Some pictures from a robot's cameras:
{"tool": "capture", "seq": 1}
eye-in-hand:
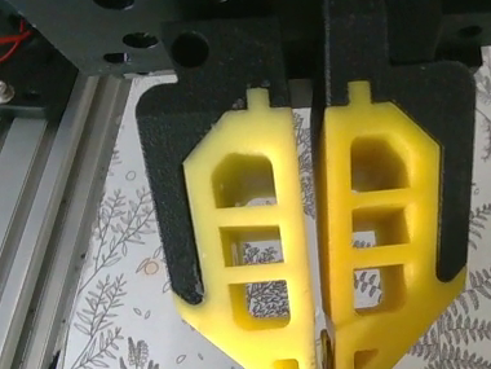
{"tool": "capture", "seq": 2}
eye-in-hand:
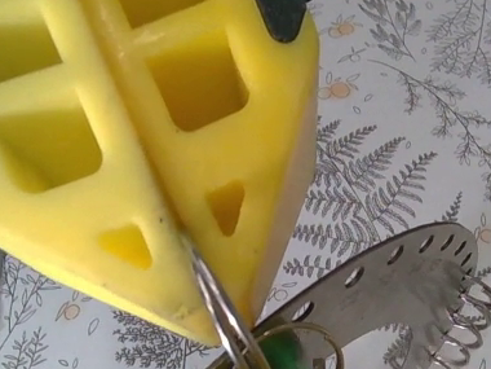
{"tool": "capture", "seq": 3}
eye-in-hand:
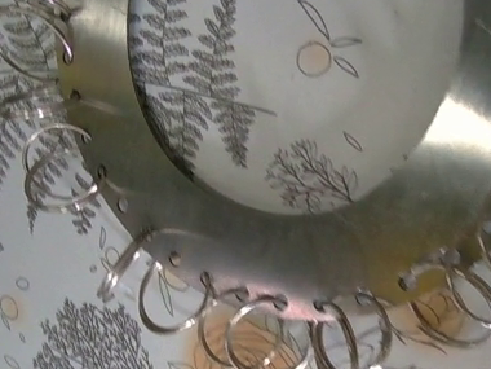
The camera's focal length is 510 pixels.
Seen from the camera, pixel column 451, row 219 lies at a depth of 10.8 centimetres.
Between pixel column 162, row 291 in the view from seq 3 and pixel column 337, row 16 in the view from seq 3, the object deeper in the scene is pixel column 162, row 291 in the view from seq 3.
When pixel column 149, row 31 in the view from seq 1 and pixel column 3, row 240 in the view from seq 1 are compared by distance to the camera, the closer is pixel column 149, row 31 in the view from seq 1.
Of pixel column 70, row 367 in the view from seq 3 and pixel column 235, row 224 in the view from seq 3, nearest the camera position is pixel column 235, row 224 in the view from seq 3.
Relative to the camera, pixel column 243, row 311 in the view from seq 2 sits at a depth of 6.3 centimetres.
